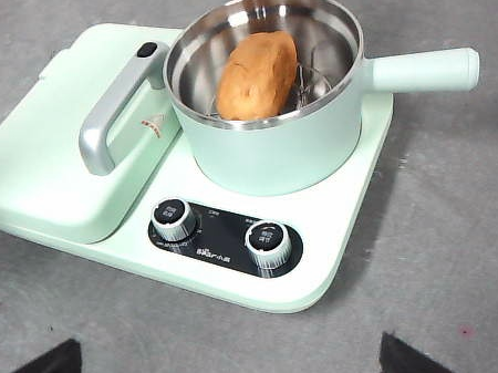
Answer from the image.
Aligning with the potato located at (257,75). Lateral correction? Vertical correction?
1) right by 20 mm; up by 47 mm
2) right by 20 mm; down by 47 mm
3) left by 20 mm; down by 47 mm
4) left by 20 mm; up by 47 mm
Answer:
1
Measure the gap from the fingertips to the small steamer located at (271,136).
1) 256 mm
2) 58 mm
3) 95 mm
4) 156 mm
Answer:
1
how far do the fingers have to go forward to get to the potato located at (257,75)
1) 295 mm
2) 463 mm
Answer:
1
